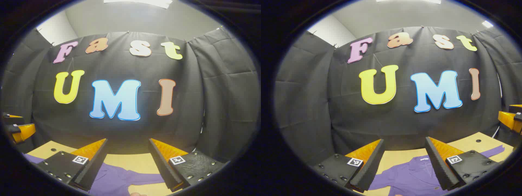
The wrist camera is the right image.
- Give me the depth of the spot at pixel <357, 80>. (in cm) Leave out the unit.
= 79.9
- Find the depth of the spot at pixel <382, 157>. (in cm) Leave out the unit.
= 53.2
- Which is farther away in this picture, the spot at pixel <337, 80> or the spot at pixel <409, 81>?
= spot at pixel <337, 80>
- From the spot at pixel <368, 99>, how far is the spot at pixel <376, 37>? (in cm) Leave out the unit.
= 89.6
- From the viewpoint of this shot, is the spot at pixel <434, 57> under 26 cm away? Return a boolean.
= false
